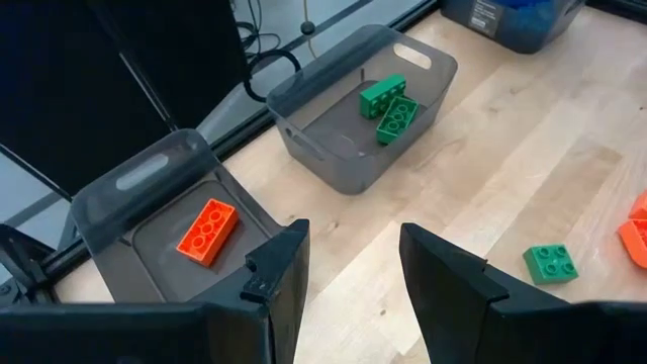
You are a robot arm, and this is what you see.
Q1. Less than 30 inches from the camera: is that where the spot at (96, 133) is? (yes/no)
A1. No.

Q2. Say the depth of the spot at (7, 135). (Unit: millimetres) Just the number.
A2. 1109

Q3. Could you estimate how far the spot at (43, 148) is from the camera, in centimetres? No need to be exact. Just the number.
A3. 120

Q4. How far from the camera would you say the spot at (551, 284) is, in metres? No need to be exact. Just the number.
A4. 0.31

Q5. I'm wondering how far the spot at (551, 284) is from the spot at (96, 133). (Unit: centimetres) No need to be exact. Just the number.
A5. 149

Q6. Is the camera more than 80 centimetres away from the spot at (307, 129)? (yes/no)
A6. No.

